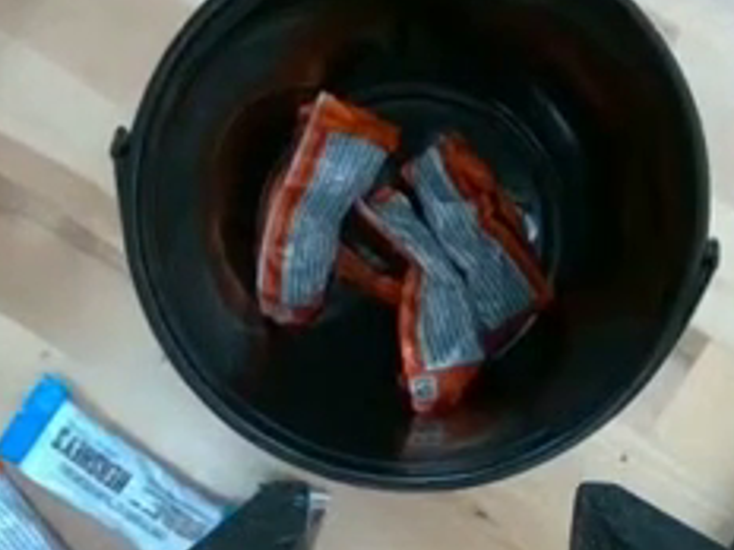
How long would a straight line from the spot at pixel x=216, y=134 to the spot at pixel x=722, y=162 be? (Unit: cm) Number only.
18.3

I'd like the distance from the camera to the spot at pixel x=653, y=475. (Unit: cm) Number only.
37.0

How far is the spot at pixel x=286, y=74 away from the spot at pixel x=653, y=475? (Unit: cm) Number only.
19.2

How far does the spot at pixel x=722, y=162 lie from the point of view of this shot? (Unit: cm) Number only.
37.5

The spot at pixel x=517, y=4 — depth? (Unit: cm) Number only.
29.3

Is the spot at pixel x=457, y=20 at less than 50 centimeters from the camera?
yes

